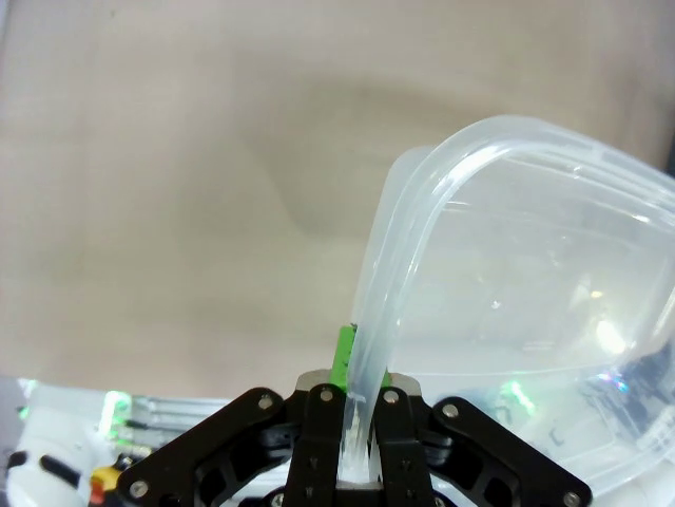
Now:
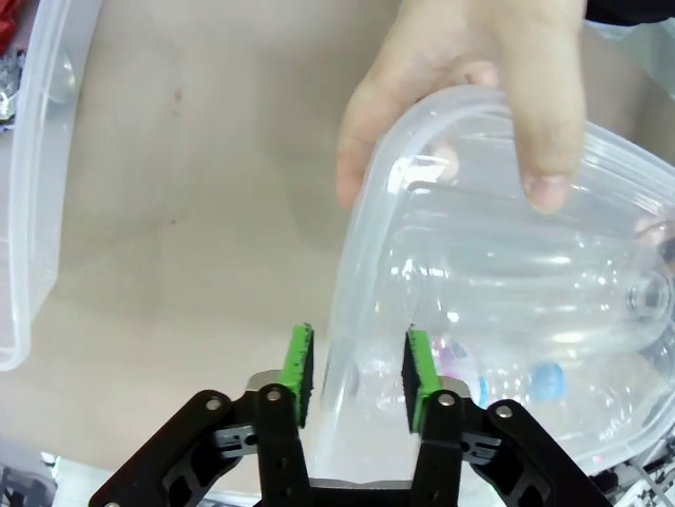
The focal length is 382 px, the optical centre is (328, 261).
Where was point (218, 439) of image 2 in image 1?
on the gripper
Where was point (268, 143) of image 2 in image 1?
out of view
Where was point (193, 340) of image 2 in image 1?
[119, 146]
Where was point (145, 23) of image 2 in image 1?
out of view
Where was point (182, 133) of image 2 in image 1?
out of view
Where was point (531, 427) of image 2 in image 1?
on the gripper
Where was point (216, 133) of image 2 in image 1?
out of view
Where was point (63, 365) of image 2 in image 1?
out of view
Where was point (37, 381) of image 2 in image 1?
out of view
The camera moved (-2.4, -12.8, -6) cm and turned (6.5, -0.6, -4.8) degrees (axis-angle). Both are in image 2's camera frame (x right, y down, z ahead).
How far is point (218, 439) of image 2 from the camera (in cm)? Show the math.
In image 1: it moves with the camera, so can't triangulate
Estimated depth ≈ 9.5 cm
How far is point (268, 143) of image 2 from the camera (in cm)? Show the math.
In image 1: out of view, so can't triangulate
Estimated depth ≈ 26.7 cm
